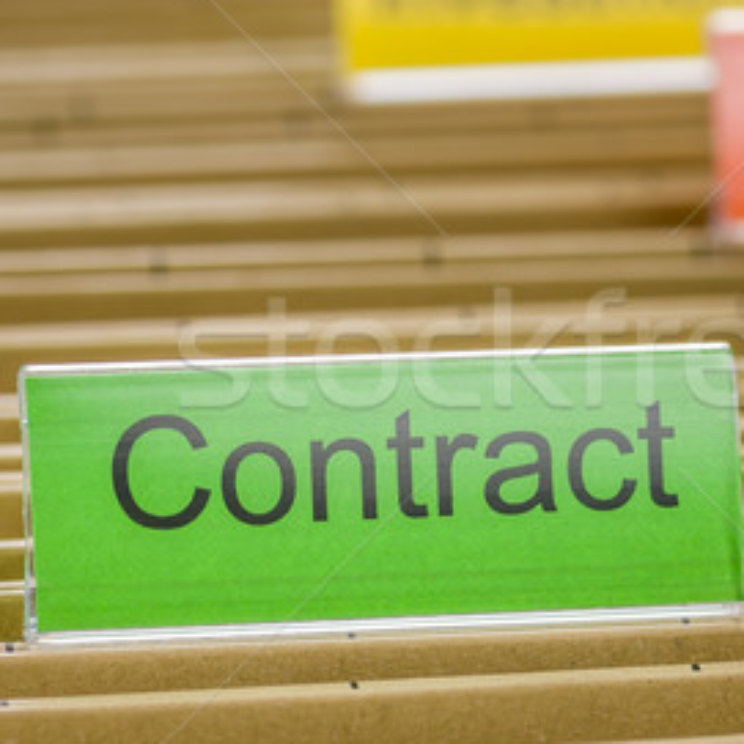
Question: Give me the depth of the green label tag at pixel column 382, row 490.
1) 20.3 cm 2) 35.5 cm
Answer: 1

Question: what is distance of point column 289, row 61 to the camera
1) 16.8 cm 2) 59.3 cm 3) 31.6 cm 4) 9.0 cm
Answer: 3

Question: how far away is the green label tag at pixel column 382, row 490 from point column 693, row 663
1) 3.0 cm 2) 5.8 cm
Answer: 1

